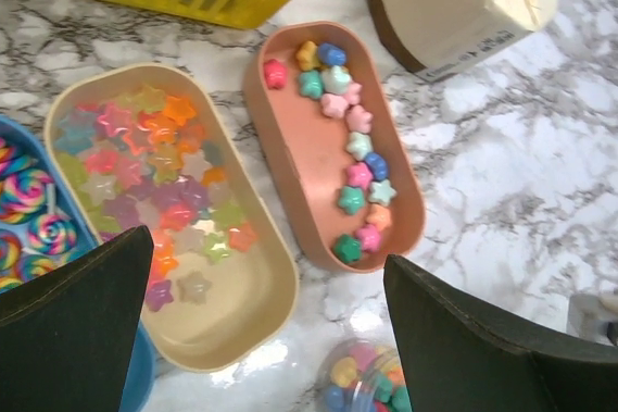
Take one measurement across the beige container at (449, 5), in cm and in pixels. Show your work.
Actual size ≈ 14.9 cm
Opposite edges: (370, 13), (554, 13)
Apparent size = 554 − 370 = 184 px
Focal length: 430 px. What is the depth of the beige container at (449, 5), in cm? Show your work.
Depth = focal length × actual size / apparent size = 430 × 14.9 / 184 = 34.8 cm
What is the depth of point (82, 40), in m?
0.29
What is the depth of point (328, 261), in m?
0.31
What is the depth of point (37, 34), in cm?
27.5
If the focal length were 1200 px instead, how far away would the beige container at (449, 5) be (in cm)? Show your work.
Depth = focal length × actual size / apparent size = 1200 × 14.9 / 184 = 97.2 cm
